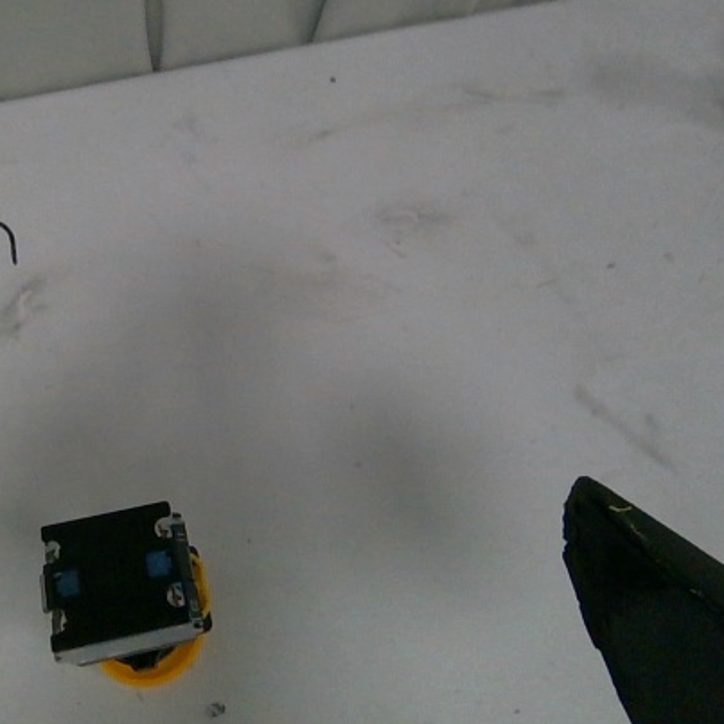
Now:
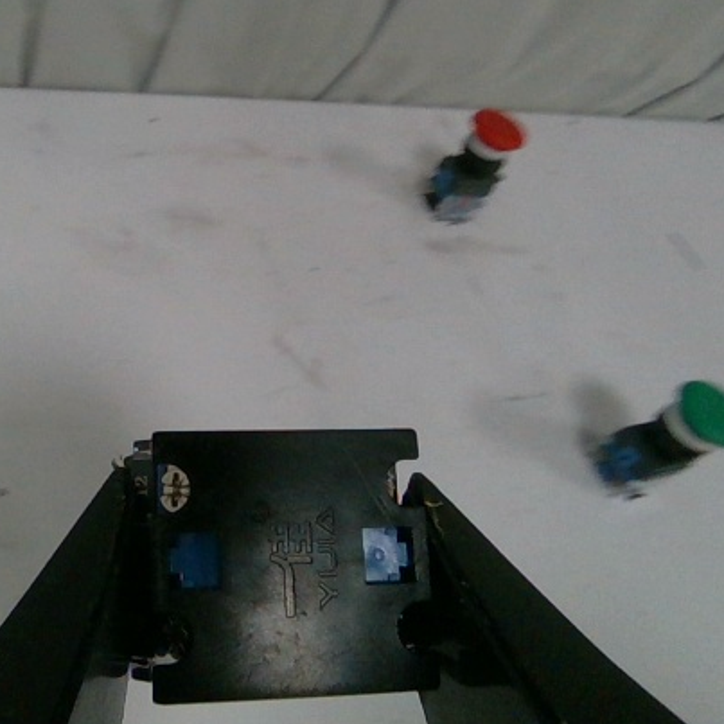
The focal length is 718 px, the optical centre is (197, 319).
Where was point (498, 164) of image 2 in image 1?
out of view
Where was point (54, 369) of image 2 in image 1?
[262, 491]
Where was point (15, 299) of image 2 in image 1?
[191, 388]
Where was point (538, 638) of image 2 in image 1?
on the gripper
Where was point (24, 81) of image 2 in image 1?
[156, 63]
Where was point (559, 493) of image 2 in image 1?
out of view
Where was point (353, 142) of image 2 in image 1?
[625, 50]
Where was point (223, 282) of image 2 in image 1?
[480, 311]
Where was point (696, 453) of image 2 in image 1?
out of view
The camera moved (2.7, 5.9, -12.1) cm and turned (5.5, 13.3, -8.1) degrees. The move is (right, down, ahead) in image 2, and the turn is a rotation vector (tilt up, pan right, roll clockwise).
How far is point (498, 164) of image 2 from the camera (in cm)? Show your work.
Match in image 1: out of view, so can't triangulate
Depth ≈ 47.5 cm
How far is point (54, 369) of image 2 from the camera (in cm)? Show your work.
Match in image 1: (262, 491)
Lens distortion: small
Corrected for the turn = (262, 491) rotated by (-5.5, -13.3, 8.1) degrees = (63, 564)
Shift in y = 564 - 369 = 195 px
Pixels from centre = 564 - 319 = 245 px
Depth = (focal length × move down - pixels from centre × move ahead) / shift = (718 × 5.9 - 245 × (-12.1)) / 195 = (4236.2 - (-2964.5)) / 195 = 7200.7 / 195 = 36.9 cm
